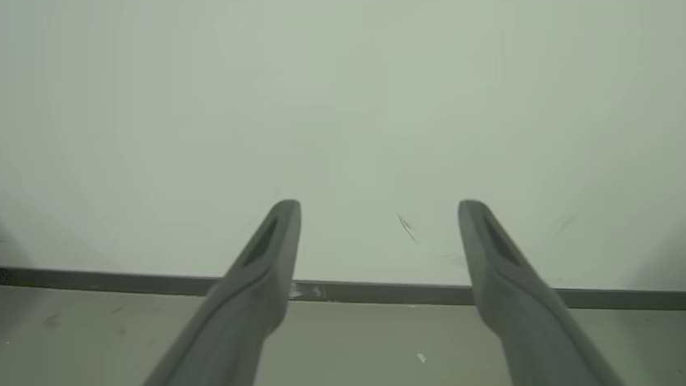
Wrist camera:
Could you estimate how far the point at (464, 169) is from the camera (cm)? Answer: It's 57.1cm away.
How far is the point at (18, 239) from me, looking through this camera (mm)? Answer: Approximately 772mm.
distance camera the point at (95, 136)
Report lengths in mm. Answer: It's roughly 624mm from the lens.
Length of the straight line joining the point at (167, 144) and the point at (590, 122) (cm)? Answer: It's about 60.2cm.
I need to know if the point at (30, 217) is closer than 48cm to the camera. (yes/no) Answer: no
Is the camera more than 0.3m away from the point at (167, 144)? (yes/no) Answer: yes
